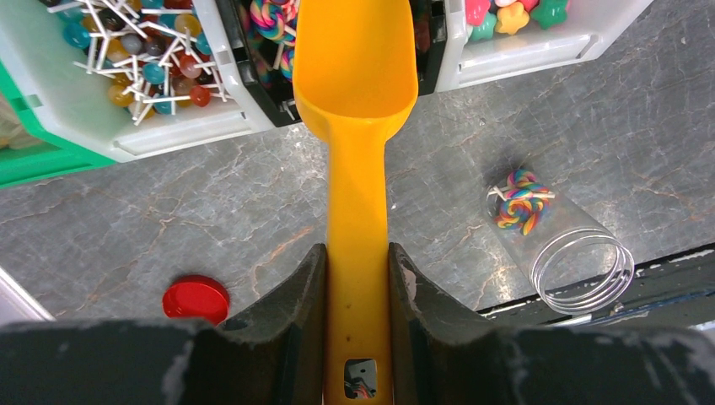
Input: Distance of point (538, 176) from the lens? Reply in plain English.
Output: Approximately 33.7cm.
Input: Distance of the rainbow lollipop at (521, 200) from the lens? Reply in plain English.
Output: Approximately 30.6cm.
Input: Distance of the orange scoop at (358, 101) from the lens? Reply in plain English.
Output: Approximately 15.7cm.
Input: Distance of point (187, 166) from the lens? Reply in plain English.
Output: Approximately 31.0cm.
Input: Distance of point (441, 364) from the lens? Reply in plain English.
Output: Approximately 4.8cm.
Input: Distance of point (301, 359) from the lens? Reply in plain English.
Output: Approximately 6.9cm.
